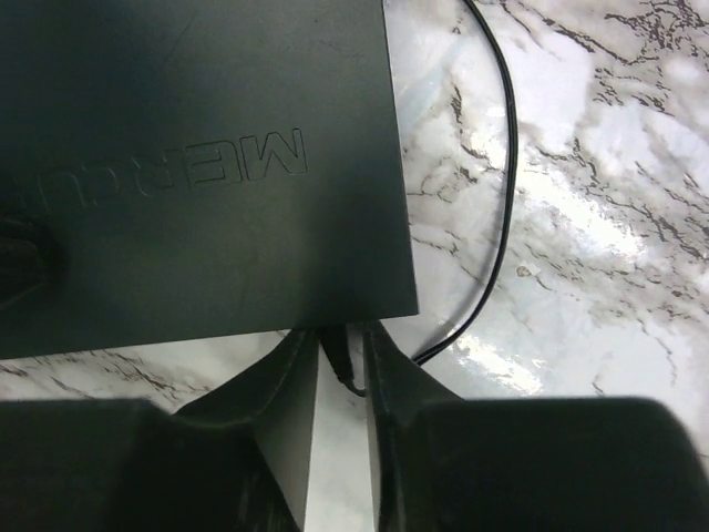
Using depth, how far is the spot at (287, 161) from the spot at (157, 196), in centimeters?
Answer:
3.6
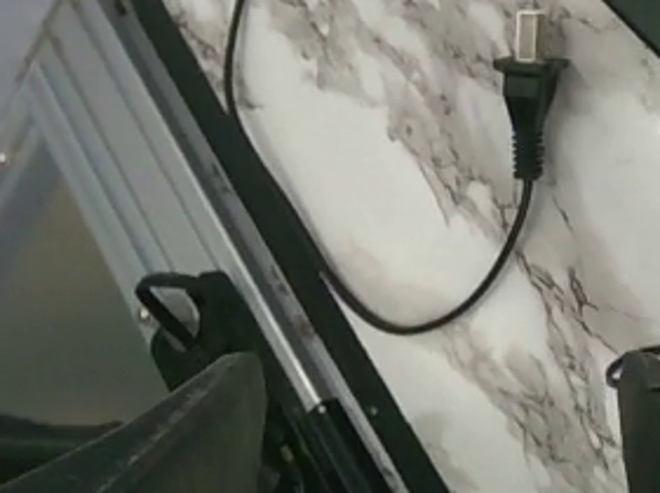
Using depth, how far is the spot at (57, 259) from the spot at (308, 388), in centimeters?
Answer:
22.2
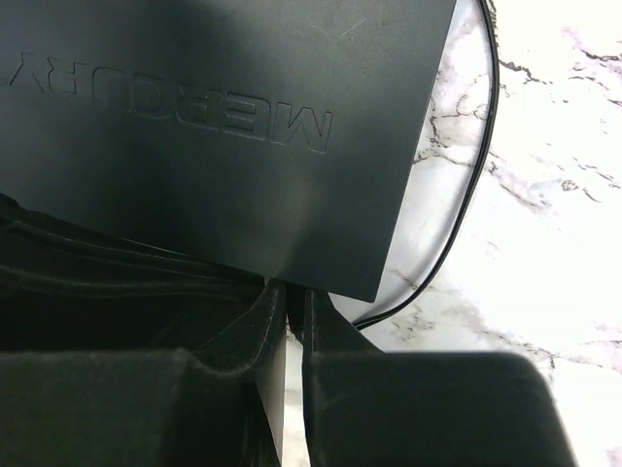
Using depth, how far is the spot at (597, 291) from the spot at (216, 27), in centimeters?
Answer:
14.8
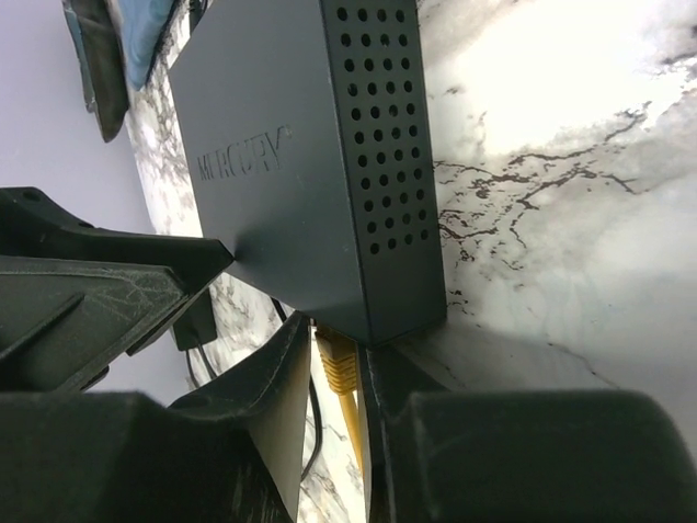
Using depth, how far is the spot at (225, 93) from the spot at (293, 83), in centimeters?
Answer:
5.4
